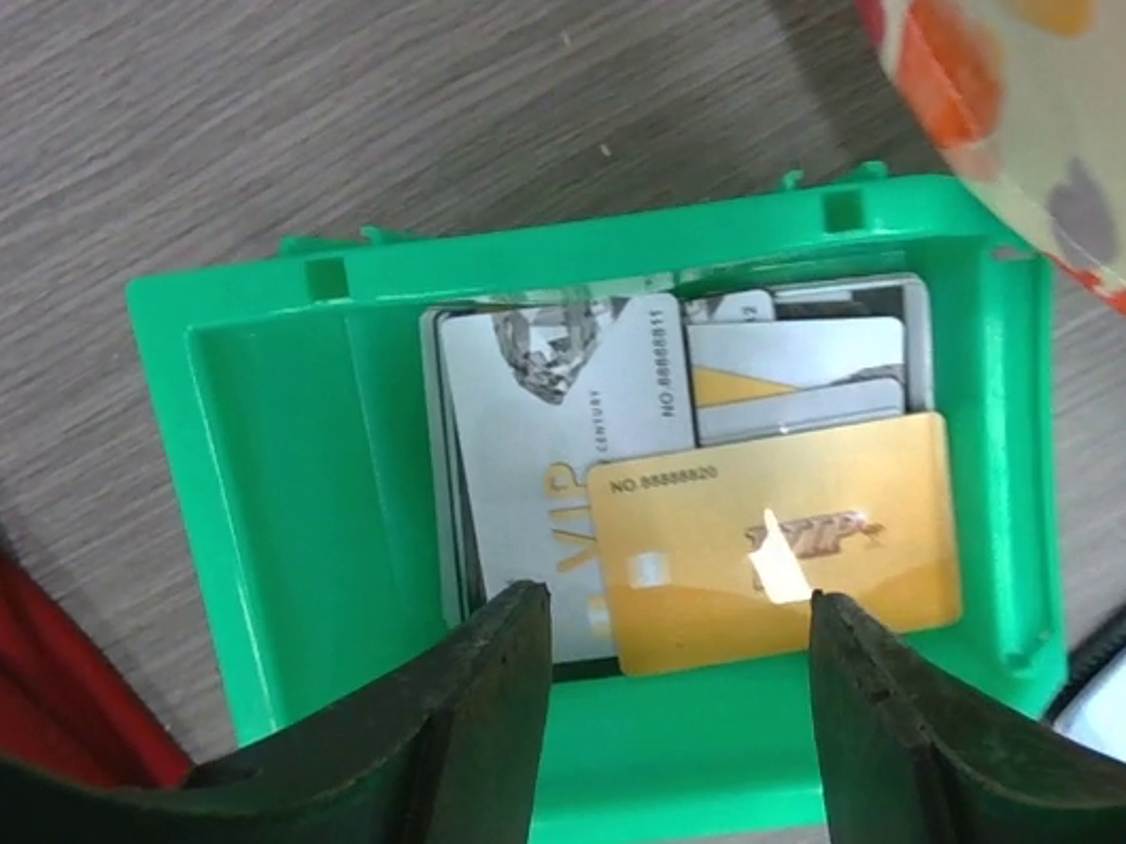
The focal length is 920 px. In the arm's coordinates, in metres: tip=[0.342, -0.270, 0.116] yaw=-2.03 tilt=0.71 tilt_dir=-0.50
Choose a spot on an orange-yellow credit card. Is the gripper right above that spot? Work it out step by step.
Orange-yellow credit card: at (763, 519)
Going straight down, the gripper lands at: (672, 519)
Offset right in the picture ≈ 0.022 m
Offset up in the picture ≈ 0.000 m
Picture right, in the arm's axes = (cos(yaw), sin(yaw)) = (cos(-2.03), sin(-2.03)) = (-0.443, -0.896)
Picture up, in the arm's axes = (-sin(yaw), cos(yaw)) = (0.896, -0.443)
Move = offset right × picture right + offset up × picture up = 0.022 × (-0.443, -0.896) + 0.000 × (0.896, -0.443) = (-0.010, -0.020) m
New position = tip + move = (0.342, -0.270) + (-0.010, -0.020) = (0.332, -0.290) m
Distance to move = √((-0.010)² + (-0.020)²) = 0.022 m
Lined up (within 0.02 m)? 0.022 ≥ 0.02, so no
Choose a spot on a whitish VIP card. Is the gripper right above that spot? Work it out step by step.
Whitish VIP card: at (776, 358)
Going straight down, the gripper lands at: (672, 519)
Offset right in the picture ≈ 0.025 m
Offset up in the picture ≈ 0.038 m
Picture right, in the arm's axes = (cos(yaw), sin(yaw)) = (cos(-2.03), sin(-2.03)) = (-0.443, -0.896)
Picture up, in the arm's axes = (-sin(yaw), cos(yaw)) = (0.896, -0.443)
Move = offset right × picture right + offset up × picture up = 0.025 × (-0.443, -0.896) + 0.038 × (0.896, -0.443) = (0.023, -0.039) m
New position = tip + move = (0.342, -0.270) + (0.023, -0.039) = (0.365, -0.309) m
Distance to move = √(0.023² + (-0.039)²) = 0.045 m
Lined up (within 0.02 m)? 0.045 ≥ 0.02, so no
